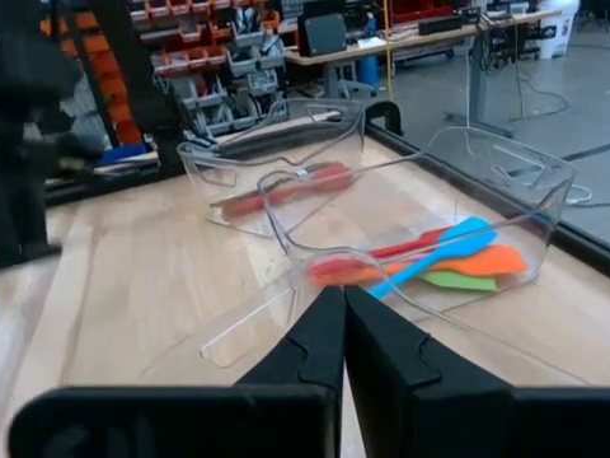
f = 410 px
Pick the nearer of the surface at column 567, row 361 and the surface at column 303, row 136. Format: JSON

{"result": "surface at column 567, row 361"}

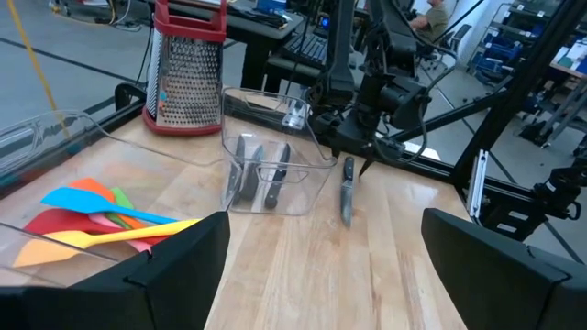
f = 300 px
Pick the nearer of the surface at column 447, row 232 and the surface at column 227, row 111. Format: JSON

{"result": "surface at column 447, row 232"}

